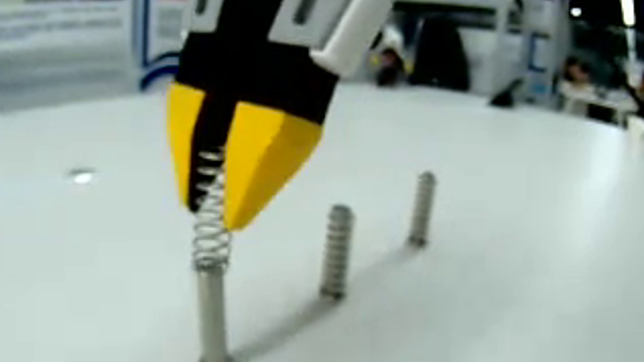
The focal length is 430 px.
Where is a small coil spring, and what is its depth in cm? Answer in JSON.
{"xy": [214, 240], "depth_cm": 16.7}
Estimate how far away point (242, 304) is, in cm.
24.1
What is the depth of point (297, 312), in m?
0.237
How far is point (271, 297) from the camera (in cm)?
24.9
